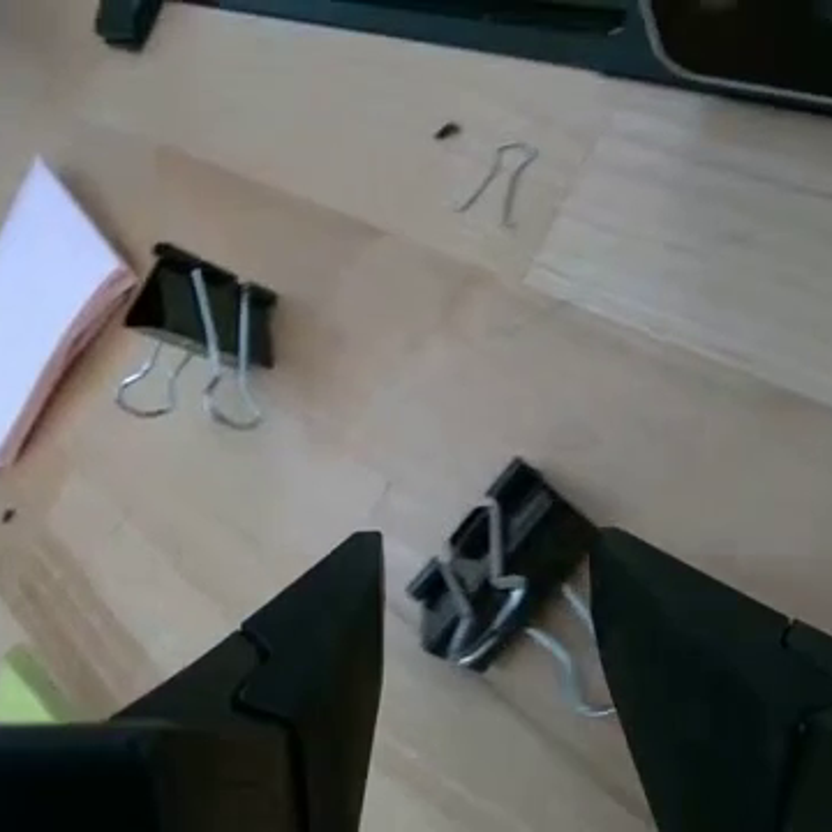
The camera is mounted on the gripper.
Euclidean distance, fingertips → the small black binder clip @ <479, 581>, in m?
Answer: About 0.017 m from the small black binder clip @ <479, 581>.
